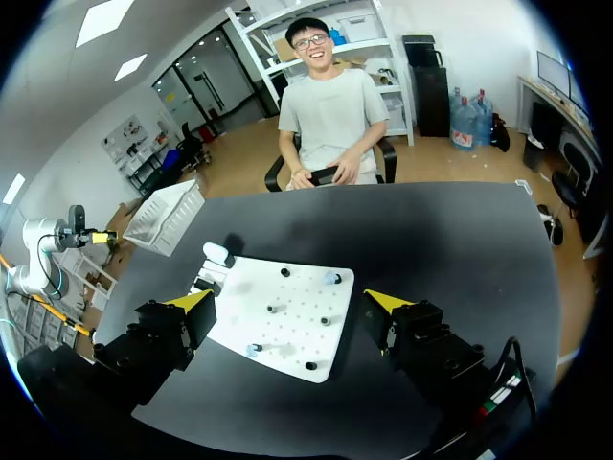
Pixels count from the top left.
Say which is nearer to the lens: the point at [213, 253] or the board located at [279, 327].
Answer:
the board located at [279, 327]
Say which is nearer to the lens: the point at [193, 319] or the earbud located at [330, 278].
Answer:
the point at [193, 319]
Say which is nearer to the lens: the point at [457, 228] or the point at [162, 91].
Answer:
the point at [457, 228]
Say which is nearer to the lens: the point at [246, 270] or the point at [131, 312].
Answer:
the point at [246, 270]
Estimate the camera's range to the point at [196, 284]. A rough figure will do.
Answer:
33 centimeters
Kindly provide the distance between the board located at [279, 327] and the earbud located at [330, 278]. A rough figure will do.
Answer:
10 centimeters
